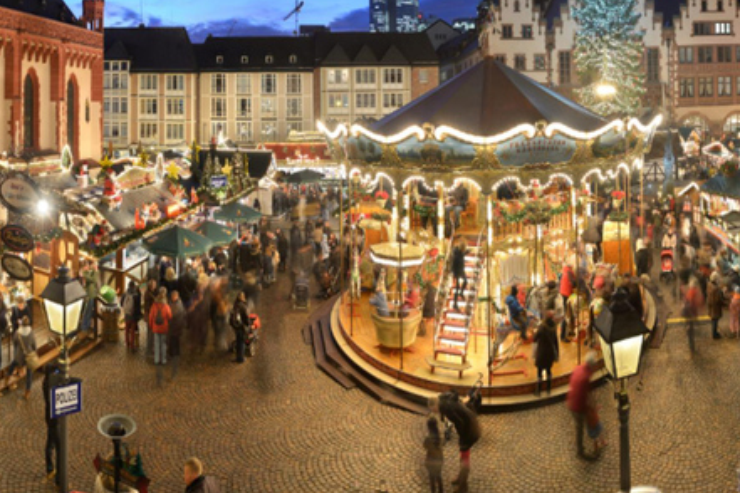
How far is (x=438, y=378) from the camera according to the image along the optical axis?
11109 mm

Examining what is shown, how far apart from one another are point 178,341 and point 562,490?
714 centimetres

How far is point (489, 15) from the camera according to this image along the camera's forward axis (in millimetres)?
41598

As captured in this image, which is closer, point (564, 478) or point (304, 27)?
point (564, 478)

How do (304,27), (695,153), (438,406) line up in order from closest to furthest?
1. (438,406)
2. (695,153)
3. (304,27)

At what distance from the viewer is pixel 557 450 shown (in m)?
9.03

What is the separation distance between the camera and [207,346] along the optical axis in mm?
13534

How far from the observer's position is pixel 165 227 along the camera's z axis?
1577 centimetres

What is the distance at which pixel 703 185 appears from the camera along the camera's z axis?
22936mm

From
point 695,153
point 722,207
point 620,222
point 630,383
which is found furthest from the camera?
point 695,153

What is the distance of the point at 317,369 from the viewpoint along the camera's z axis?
481 inches

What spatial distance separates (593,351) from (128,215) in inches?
436

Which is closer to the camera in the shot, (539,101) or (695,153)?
(539,101)

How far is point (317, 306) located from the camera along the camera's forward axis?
16.3 metres

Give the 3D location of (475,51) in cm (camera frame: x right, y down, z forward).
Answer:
(793, -1478, 4787)

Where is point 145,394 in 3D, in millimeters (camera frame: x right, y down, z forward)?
(-3720, 2412, 10935)

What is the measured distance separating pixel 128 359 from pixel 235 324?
219 cm

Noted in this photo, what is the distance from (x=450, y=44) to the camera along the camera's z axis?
56307 millimetres

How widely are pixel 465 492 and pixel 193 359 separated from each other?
21.4 feet

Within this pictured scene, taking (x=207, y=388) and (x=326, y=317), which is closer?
(x=207, y=388)

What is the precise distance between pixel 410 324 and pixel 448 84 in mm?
5420

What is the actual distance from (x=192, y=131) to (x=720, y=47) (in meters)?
37.7

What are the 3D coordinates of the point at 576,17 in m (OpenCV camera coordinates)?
(12.50, -13.94, 38.49)
